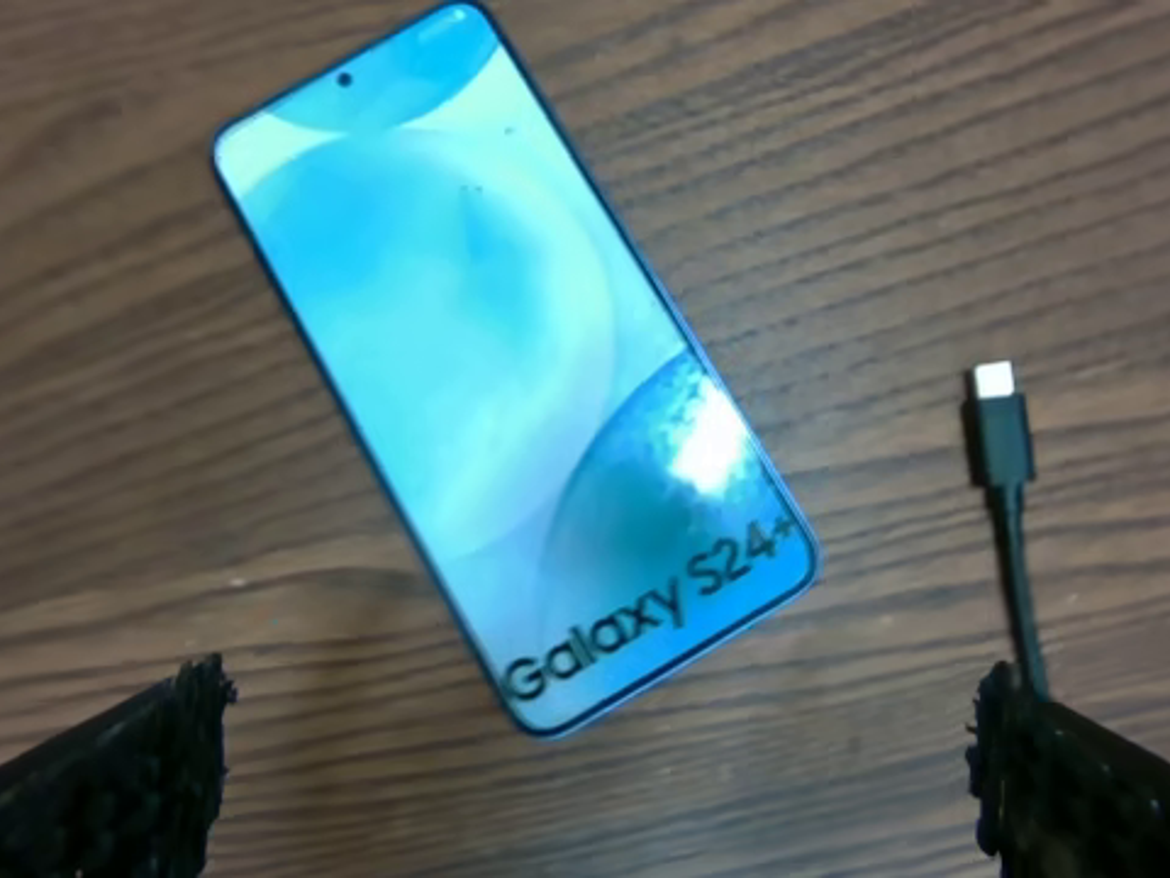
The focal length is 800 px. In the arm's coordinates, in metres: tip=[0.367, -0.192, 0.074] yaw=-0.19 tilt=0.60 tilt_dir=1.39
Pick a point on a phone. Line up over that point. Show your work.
Phone: pixel (520, 367)
Where the gripper would land: (603, 651)
Error right in the picture ≈ -0.019 m
Error up in the picture ≈ 0.061 m
Picture right, in the arm's axes = (cos(yaw), sin(yaw)) = (cos(-0.19), sin(-0.19)) = (0.982, -0.189)
Picture up, in the arm's axes = (-sin(yaw), cos(yaw)) = (0.189, 0.982)
Move = error right · picture right + error up · picture up = -0.019 · (0.982, -0.189) + 0.061 · (0.189, 0.982) = (-0.007, 0.063) m
Target = tip + move = (0.367, -0.192) + (-0.007, 0.063) = (0.360, -0.129) m
Distance to move = √((-0.007)² + 0.063²) = 0.063 m
Lined up before moving (within 0.02 m)? 0.063 ≥ 0.02, so no
